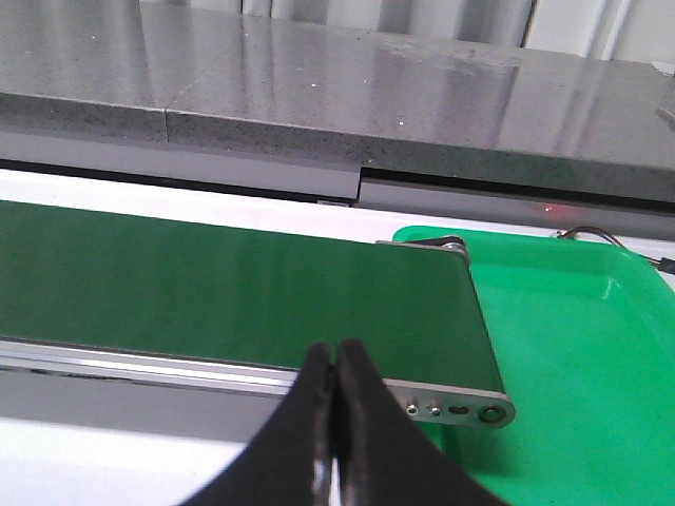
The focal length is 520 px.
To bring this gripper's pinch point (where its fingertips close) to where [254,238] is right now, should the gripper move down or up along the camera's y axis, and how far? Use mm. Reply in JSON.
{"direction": "up", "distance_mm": 34}

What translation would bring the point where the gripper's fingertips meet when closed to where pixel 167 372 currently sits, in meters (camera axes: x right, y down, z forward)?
(-0.101, 0.046, 0.191)

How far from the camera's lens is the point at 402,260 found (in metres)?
0.415

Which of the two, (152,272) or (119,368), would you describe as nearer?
(119,368)

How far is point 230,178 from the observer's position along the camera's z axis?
0.611 m

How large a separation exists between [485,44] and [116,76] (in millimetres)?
760

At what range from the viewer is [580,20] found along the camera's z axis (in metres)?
1.068

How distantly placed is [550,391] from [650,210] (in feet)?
1.087

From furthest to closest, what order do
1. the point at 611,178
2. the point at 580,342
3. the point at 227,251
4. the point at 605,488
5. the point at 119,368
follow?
the point at 611,178, the point at 580,342, the point at 227,251, the point at 605,488, the point at 119,368

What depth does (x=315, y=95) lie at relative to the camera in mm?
668

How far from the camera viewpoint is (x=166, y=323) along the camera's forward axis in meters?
0.328

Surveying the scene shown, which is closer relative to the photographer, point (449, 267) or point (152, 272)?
point (152, 272)

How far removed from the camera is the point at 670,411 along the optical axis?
1.299ft

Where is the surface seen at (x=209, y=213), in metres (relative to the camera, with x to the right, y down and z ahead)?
(-0.139, -0.030, 0.578)

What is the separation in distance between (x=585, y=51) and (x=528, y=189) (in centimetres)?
65.3

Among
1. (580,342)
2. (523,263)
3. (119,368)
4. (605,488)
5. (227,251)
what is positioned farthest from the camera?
(523,263)

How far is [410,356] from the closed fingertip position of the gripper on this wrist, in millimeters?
217

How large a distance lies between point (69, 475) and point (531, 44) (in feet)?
3.664

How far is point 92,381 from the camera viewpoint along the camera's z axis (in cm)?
32.5

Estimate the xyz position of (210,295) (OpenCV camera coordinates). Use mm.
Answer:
(-84, 37, 355)

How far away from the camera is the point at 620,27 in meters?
1.059

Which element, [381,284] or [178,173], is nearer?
[381,284]

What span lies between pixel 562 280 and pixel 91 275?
1.428 feet

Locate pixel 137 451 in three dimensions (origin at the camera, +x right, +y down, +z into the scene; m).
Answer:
(-0.124, 0.133, 0.330)

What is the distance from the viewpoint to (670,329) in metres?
0.459

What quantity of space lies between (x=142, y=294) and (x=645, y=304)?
1.458 feet

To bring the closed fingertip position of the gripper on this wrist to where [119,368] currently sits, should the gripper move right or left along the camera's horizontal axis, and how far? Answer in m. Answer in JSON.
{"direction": "left", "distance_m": 0.128}
